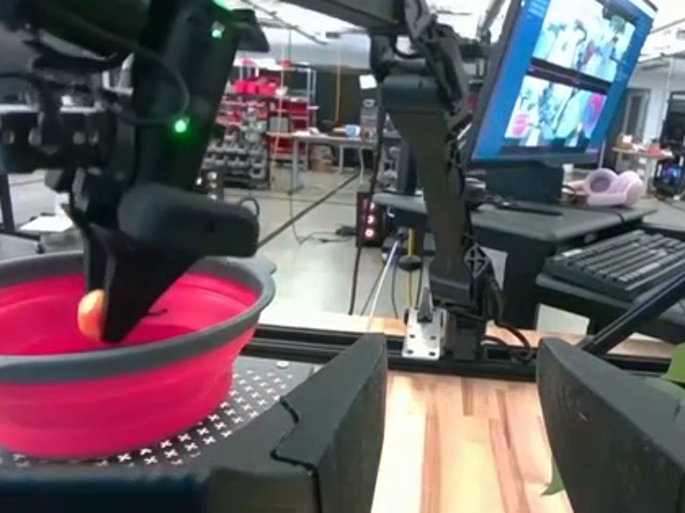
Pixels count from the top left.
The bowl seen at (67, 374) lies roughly 21.9 cm from the fingertips.
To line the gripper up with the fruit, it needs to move 20.8 cm to the left.
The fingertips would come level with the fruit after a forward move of 19.3 cm.
